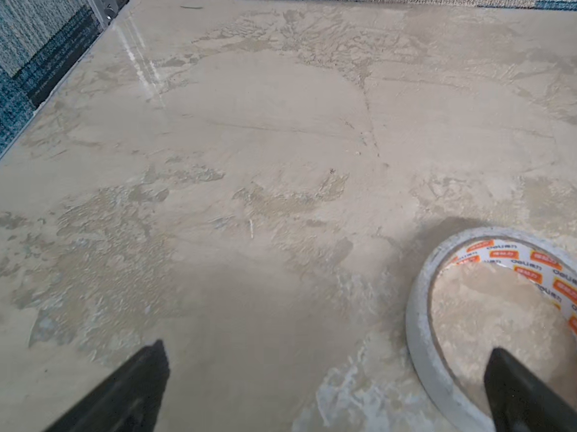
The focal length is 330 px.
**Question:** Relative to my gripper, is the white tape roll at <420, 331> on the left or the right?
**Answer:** right

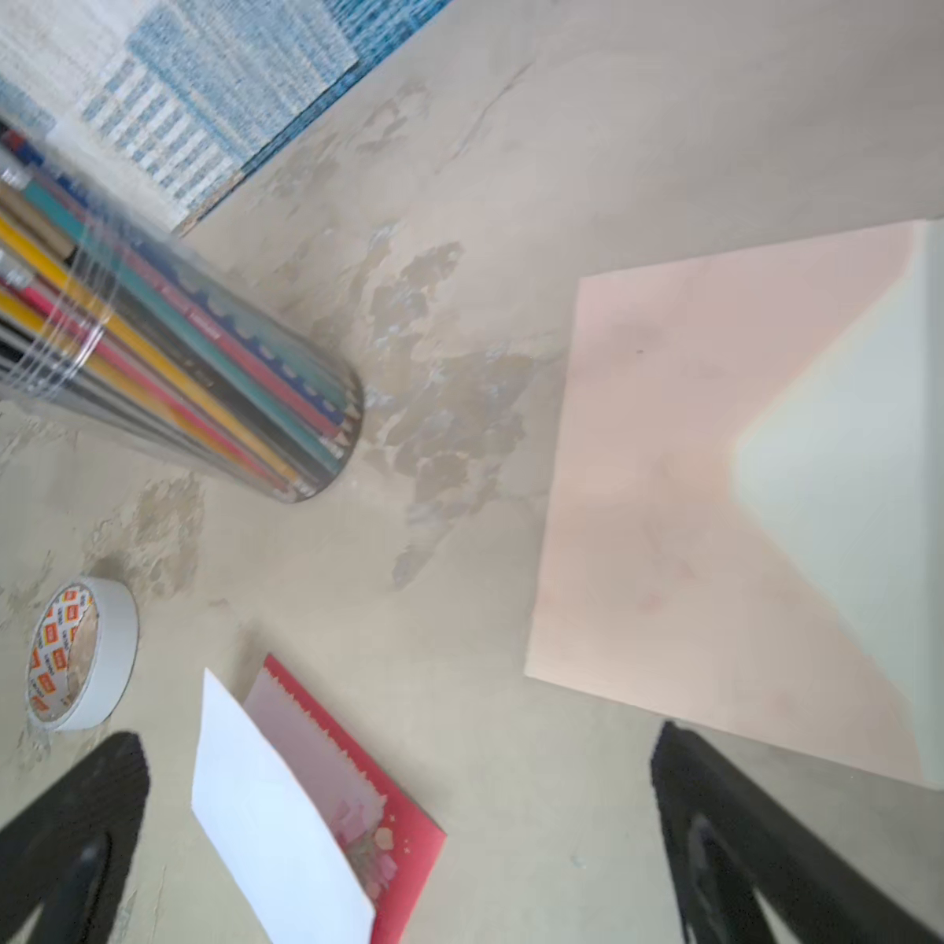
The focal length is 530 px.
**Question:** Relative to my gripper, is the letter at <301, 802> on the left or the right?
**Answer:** left

